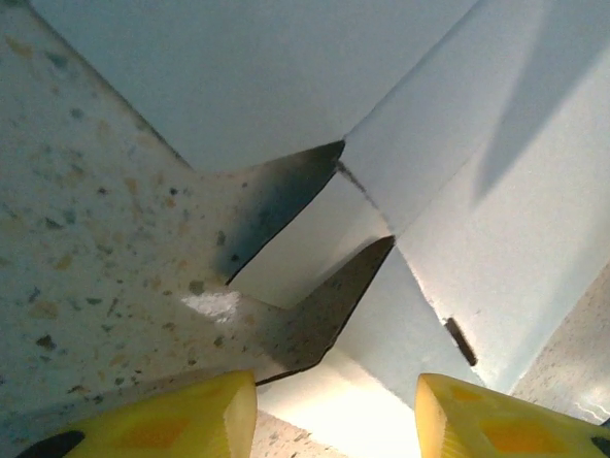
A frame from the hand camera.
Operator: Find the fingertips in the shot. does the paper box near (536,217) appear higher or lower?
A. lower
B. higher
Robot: B
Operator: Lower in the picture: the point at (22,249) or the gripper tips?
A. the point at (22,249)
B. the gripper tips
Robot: B
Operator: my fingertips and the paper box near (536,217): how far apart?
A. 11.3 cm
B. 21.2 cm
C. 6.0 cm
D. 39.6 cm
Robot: A
